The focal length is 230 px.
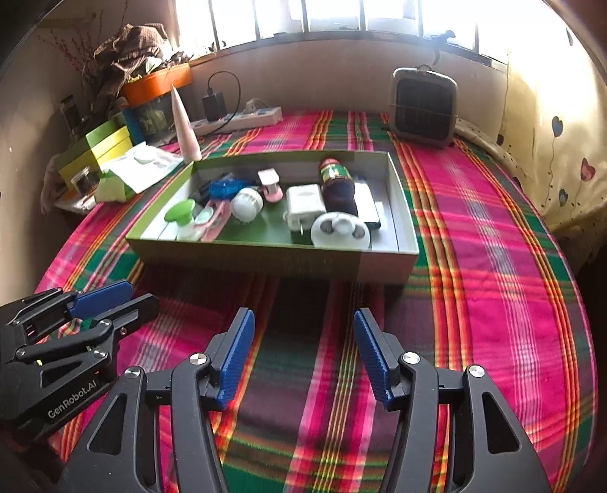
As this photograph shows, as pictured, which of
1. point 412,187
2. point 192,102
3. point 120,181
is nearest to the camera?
point 412,187

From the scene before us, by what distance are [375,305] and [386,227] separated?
0.08 metres

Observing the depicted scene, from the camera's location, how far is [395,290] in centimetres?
15.6

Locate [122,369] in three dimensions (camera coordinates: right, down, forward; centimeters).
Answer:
(-14.0, 9.0, 12.5)

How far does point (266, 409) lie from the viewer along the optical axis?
112mm

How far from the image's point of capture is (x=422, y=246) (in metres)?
0.18

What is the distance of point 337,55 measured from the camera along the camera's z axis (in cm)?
40.3

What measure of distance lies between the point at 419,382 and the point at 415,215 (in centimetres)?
18.2

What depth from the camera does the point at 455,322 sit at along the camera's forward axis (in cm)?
13.3

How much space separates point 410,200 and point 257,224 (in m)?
0.16

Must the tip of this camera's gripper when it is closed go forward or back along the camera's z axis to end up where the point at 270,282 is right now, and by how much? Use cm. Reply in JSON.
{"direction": "forward", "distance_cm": 4.3}

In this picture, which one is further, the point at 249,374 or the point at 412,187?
the point at 412,187

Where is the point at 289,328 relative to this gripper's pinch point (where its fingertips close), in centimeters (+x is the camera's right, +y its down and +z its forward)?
(-0.9, 1.2, 1.7)

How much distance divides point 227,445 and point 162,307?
0.391 feet

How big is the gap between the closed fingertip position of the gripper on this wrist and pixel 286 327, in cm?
2.4

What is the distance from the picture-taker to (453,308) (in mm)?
140

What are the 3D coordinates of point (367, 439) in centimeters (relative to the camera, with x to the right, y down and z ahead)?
(3.6, 10.1, 9.4)

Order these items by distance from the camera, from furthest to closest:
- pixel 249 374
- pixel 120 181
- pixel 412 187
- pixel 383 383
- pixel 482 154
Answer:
pixel 482 154, pixel 120 181, pixel 412 187, pixel 249 374, pixel 383 383

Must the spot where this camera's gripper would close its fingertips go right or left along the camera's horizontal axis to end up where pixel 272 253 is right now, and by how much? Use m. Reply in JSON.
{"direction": "left", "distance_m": 0.020}

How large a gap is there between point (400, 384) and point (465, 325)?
10.2 cm

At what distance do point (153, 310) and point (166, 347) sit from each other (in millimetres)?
31

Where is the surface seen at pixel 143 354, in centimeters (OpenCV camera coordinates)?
(-12.0, 7.6, 13.5)

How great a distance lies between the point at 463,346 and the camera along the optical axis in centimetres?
12.0

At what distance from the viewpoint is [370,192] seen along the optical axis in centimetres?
21.7

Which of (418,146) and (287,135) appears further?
(287,135)

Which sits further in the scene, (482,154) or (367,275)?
(482,154)

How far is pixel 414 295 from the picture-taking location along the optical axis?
0.499 ft
